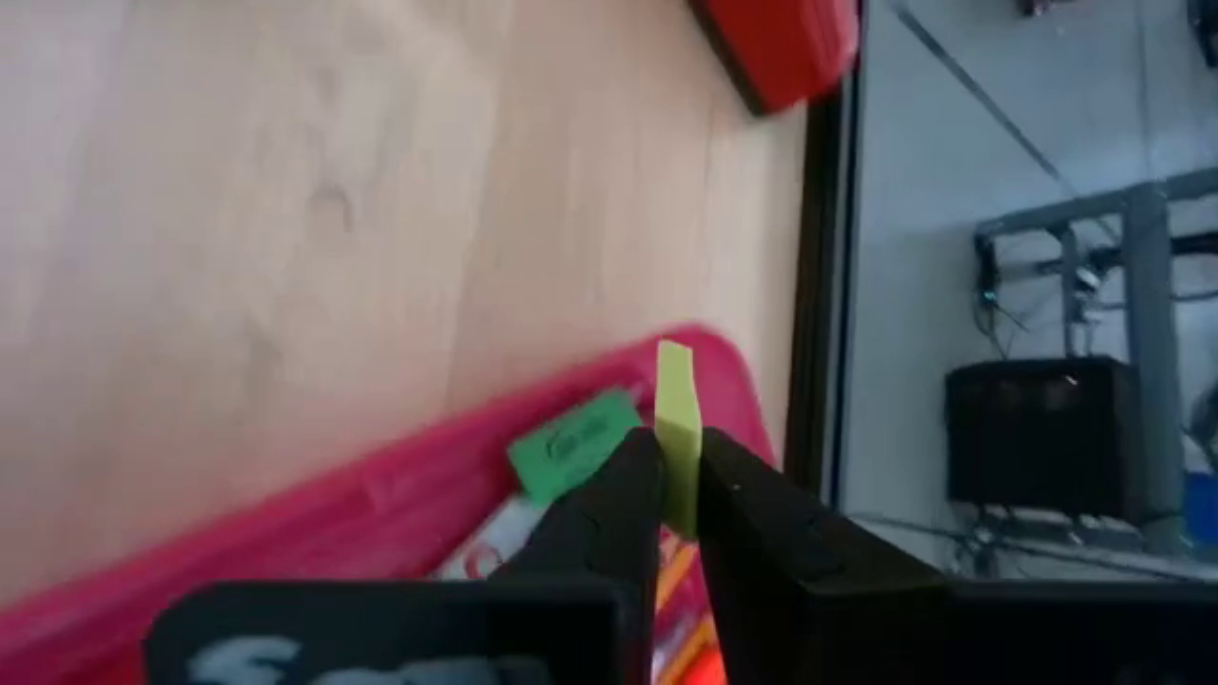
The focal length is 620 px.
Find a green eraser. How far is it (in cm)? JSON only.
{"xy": [564, 450], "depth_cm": 18.7}
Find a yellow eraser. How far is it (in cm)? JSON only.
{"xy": [678, 415], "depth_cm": 10.0}
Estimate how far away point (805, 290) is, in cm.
28.3
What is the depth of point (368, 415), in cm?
16.9
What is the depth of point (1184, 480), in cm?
172.7
